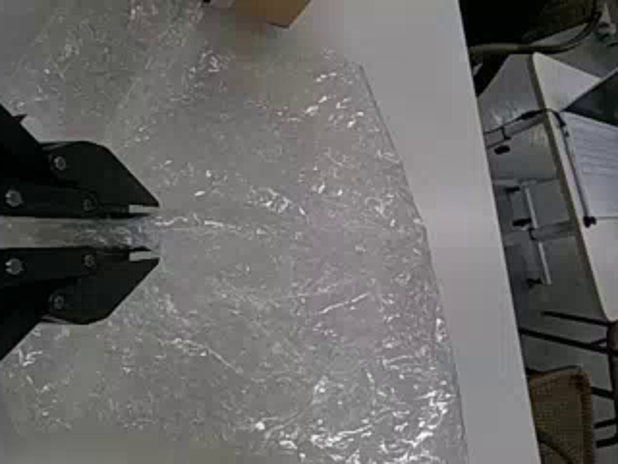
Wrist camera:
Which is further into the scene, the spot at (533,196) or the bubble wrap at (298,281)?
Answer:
That's the spot at (533,196).
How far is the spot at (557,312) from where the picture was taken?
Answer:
The camera is 2.090 m from the spot at (557,312).
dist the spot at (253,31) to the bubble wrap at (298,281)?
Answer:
I get 0.195 m.
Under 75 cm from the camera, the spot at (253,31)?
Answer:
yes
